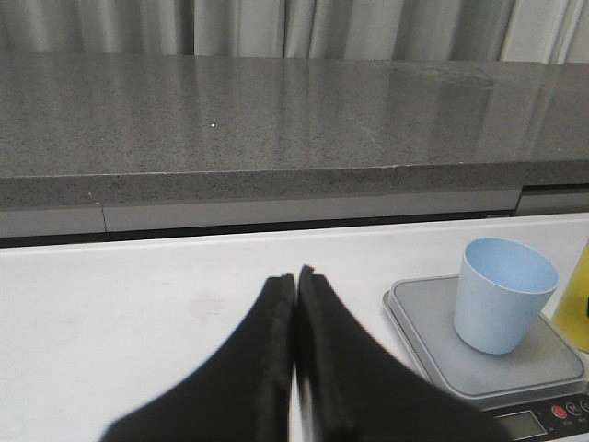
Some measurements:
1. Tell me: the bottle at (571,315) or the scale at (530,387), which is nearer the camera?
The scale.
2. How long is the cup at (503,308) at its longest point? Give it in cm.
Approx. 10.1 cm.
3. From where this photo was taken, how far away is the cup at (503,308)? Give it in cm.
Approx. 36.0 cm.
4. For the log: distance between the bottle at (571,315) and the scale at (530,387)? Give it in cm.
Approx. 13.9 cm.
